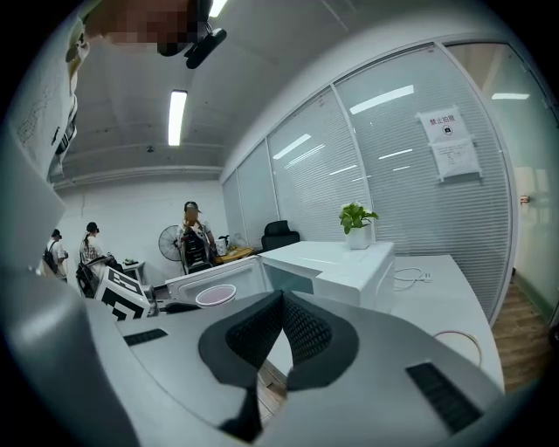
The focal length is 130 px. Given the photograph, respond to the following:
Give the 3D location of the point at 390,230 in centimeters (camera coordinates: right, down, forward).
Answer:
(85.7, 5.3, 85.7)

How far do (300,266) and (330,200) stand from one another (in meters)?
1.04

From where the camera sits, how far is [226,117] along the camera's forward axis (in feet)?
7.92

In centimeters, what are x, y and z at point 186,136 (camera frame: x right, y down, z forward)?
(-242.8, -222.4, 258.4)

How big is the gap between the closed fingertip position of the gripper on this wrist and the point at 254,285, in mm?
516

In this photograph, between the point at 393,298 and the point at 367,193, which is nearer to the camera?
the point at 393,298

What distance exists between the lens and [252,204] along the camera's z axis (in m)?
2.33

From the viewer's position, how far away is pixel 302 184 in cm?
145.1

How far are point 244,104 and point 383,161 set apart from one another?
9.092 feet

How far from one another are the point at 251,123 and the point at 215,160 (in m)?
2.04

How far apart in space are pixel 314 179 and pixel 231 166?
7.431ft

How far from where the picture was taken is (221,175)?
3.38 meters

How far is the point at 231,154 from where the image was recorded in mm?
2785

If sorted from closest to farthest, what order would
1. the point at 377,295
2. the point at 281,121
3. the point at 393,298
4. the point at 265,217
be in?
the point at 377,295, the point at 393,298, the point at 281,121, the point at 265,217

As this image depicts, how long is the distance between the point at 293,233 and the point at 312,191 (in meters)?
0.53

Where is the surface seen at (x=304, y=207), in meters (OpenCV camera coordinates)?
(0.264, -0.182, 1.483)

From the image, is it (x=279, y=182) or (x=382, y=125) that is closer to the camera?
(x=382, y=125)

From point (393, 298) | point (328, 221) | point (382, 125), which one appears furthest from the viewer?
point (328, 221)

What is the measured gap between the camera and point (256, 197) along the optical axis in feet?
7.27

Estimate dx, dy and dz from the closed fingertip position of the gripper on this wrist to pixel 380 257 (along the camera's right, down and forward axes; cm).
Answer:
(25.9, 3.5, 17.7)

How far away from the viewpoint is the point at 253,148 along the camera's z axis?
2071mm

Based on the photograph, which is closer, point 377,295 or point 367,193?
point 377,295

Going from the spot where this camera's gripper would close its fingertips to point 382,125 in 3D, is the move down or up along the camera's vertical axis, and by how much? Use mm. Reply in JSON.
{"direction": "up", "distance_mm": 832}

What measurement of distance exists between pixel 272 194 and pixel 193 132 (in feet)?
9.38

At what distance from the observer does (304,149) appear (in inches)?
53.45

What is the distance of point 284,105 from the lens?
143.5 centimetres

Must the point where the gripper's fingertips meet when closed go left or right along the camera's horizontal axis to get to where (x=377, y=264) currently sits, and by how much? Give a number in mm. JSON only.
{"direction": "right", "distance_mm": 229}
